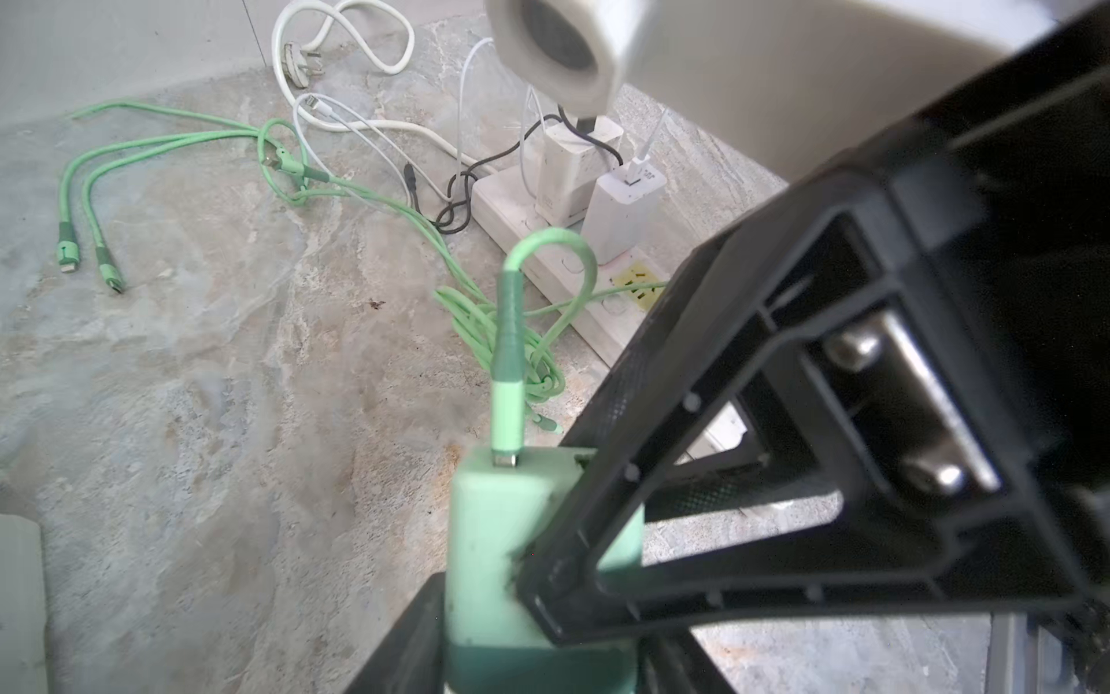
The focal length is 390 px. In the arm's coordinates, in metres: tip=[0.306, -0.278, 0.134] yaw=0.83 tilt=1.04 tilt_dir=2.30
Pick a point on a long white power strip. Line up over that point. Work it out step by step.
Long white power strip: at (503, 206)
Going straight down, the gripper lands at: (533, 593)
Error right in the image ≈ -0.008 m
Error up in the image ≈ 0.254 m
Image right, in the arm's axes = (cos(yaw), sin(yaw)) = (cos(0.83), sin(0.83)) = (0.675, 0.738)
Image up, in the arm's axes = (-sin(yaw), cos(yaw)) = (-0.738, 0.675)
Move = error right × image right + error up × image up = -0.008 × (0.675, 0.738) + 0.254 × (-0.738, 0.675) = (-0.193, 0.166) m
New position = tip + move = (0.306, -0.278) + (-0.193, 0.166) = (0.113, -0.112) m
Distance to move = √((-0.193)² + 0.166²) = 0.255 m
Lined up before the move (within 0.02 m)? 0.255 ≥ 0.02, so no
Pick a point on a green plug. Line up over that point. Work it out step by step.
Green plug: at (110, 273)
Going straight down, the gripper lands at: (533, 593)
Error right in the image ≈ -0.242 m
Error up in the image ≈ 0.167 m
Image right, in the arm's axes = (cos(yaw), sin(yaw)) = (cos(0.83), sin(0.83)) = (0.675, 0.738)
Image up, in the arm's axes = (-sin(yaw), cos(yaw)) = (-0.738, 0.675)
Move = error right × image right + error up × image up = -0.242 × (0.675, 0.738) + 0.167 × (-0.738, 0.675) = (-0.287, -0.066) m
New position = tip + move = (0.306, -0.278) + (-0.287, -0.066) = (0.019, -0.344) m
Distance to move = √((-0.287)² + (-0.066)²) = 0.294 m
Lined up before the move (within 0.02 m)? 0.294 ≥ 0.02, so no
